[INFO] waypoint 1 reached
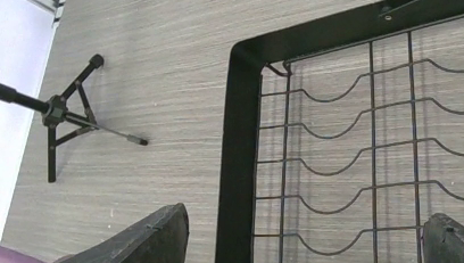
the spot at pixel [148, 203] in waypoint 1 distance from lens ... 60 cm
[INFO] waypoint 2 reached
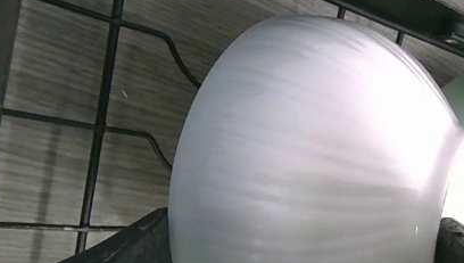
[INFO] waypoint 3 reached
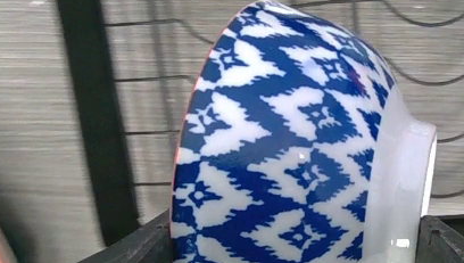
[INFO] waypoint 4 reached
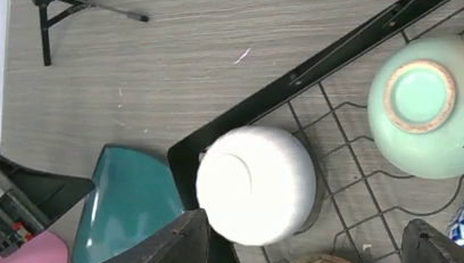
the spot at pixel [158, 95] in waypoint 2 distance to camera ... 21 cm
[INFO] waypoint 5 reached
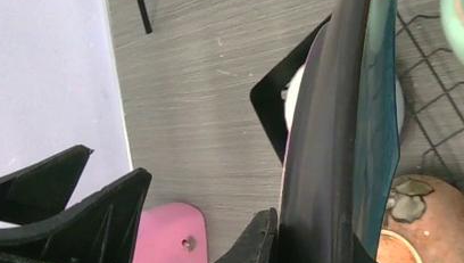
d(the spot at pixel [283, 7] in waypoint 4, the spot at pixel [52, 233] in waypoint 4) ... 45 cm
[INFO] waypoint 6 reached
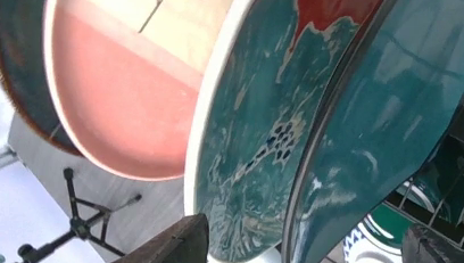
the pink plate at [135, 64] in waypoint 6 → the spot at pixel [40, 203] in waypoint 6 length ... 94 cm
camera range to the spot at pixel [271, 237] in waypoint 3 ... 11 cm
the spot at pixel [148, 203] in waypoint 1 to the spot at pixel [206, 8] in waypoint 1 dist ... 25 cm
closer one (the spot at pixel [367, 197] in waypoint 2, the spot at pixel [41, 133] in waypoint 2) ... the spot at pixel [367, 197] in waypoint 2
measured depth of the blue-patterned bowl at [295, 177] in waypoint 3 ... 11 cm
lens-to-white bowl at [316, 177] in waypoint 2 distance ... 13 cm
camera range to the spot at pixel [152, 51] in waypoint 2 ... 20 cm
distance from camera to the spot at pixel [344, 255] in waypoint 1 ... 42 cm
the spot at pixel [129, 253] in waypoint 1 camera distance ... 11 cm
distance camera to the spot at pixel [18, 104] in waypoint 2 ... 18 cm
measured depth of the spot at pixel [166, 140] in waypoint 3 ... 37 cm
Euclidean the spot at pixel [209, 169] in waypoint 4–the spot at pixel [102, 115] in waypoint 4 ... 27 cm
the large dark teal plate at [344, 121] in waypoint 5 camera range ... 10 cm
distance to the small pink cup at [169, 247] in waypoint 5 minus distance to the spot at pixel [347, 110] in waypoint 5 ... 58 cm
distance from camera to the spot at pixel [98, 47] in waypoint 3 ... 33 cm
